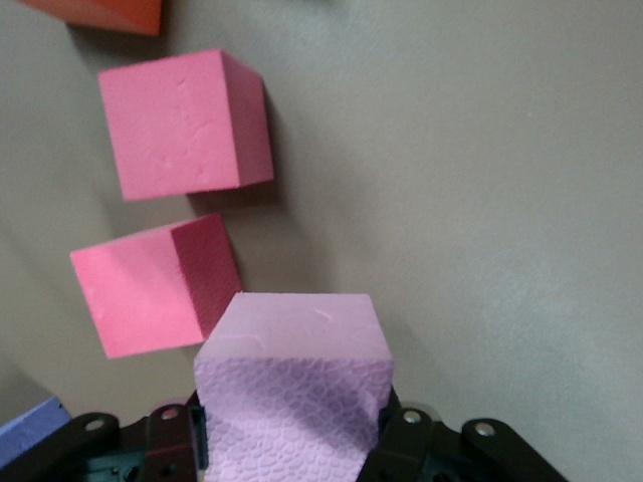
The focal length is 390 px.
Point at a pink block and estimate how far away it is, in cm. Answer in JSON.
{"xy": [159, 286], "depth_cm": 19.5}
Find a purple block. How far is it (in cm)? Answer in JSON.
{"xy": [34, 426], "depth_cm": 27.5}
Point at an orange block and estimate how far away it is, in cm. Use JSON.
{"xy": [128, 15], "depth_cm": 19.8}
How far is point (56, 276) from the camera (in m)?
0.272
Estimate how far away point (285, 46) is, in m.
0.217
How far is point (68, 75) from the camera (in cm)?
23.9
